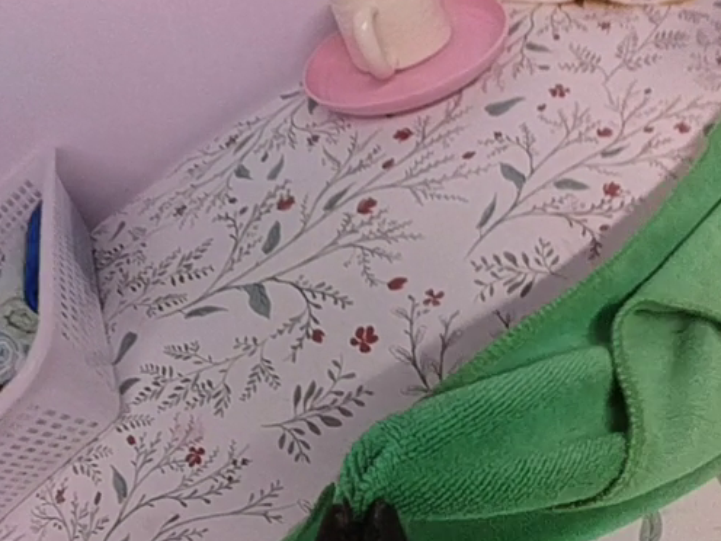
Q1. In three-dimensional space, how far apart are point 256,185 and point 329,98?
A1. 10.4 cm

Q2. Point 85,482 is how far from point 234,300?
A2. Looks like 17.8 cm.

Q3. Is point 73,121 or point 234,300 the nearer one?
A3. Point 234,300 is in front.

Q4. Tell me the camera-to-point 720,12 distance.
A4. 32.3 cm, roughly.

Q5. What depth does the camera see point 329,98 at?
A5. It's roughly 42.9 cm from the lens.

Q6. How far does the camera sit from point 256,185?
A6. Point 256,185 sits about 41.5 cm away.

